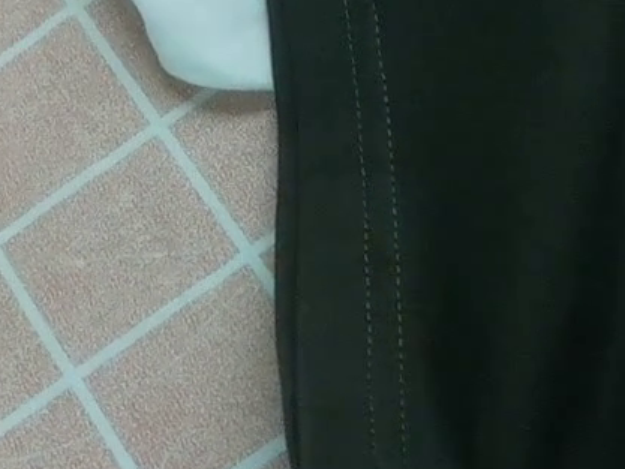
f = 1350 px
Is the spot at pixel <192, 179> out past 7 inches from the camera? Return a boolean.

True

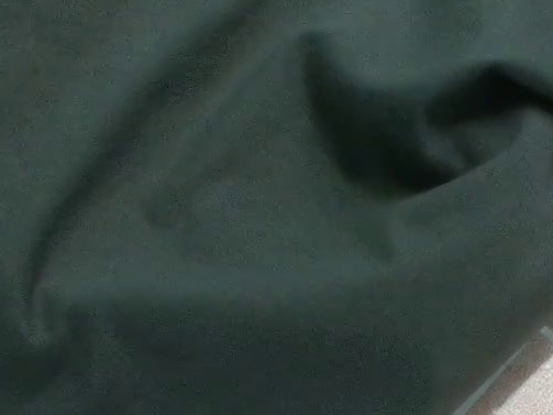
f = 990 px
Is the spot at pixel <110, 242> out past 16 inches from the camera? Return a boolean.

False

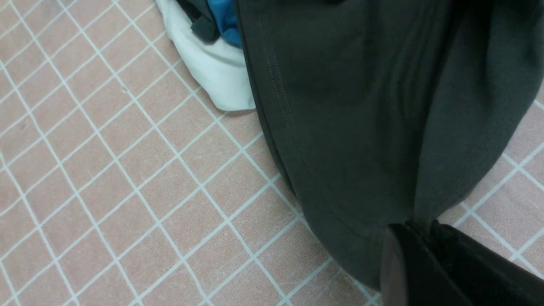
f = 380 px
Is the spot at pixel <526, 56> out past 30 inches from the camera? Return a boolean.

False

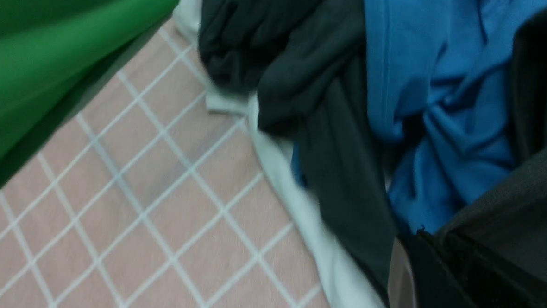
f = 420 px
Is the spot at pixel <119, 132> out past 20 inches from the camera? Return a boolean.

False

